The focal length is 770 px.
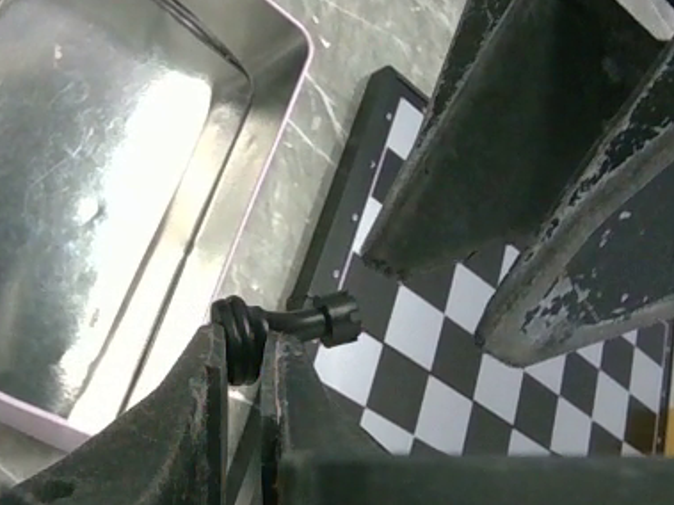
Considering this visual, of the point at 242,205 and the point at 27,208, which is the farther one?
the point at 242,205

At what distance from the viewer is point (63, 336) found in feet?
0.921

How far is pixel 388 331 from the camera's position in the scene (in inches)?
14.38

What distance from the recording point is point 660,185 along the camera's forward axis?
13.0cm

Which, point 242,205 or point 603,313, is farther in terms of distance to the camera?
point 242,205

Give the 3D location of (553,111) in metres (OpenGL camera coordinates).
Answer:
(0.046, 0.031, -0.170)

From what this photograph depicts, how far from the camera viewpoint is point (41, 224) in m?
0.284

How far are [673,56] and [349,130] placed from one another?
0.283m

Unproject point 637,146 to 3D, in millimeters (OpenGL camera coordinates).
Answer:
(46, 16, -123)

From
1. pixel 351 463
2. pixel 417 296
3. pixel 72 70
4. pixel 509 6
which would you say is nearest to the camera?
pixel 351 463

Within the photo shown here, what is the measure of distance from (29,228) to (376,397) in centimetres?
16.7

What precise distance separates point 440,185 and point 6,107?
195 mm

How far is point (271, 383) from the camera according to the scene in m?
0.112

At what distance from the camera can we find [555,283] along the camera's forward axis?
0.129 m

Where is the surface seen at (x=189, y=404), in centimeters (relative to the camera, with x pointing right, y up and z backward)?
(-2.0, -2.0, -10.1)

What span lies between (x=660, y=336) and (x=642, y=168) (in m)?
0.433

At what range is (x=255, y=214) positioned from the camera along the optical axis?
353mm

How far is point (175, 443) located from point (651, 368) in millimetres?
471

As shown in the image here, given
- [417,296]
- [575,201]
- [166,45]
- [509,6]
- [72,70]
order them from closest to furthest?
1. [575,201]
2. [509,6]
3. [72,70]
4. [166,45]
5. [417,296]

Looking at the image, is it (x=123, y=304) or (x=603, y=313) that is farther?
(x=123, y=304)

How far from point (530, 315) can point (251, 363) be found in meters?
0.047

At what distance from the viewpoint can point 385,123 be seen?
39.5cm

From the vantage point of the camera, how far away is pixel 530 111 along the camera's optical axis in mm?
168
